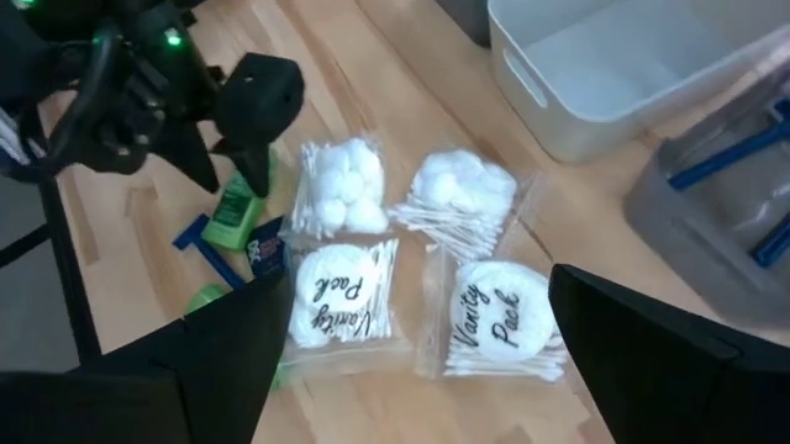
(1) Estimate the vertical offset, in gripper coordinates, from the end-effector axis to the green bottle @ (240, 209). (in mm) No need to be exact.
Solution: The up/down move of the end effector in its own frame that lines it up with the green bottle @ (240, 209) is 59 millimeters down.
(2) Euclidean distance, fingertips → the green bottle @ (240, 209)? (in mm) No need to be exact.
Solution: The gap between the jaw tips and the green bottle @ (240, 209) is about 284 millimeters.
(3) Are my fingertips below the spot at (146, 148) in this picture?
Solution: Yes.
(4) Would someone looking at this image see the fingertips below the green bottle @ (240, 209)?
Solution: Yes.
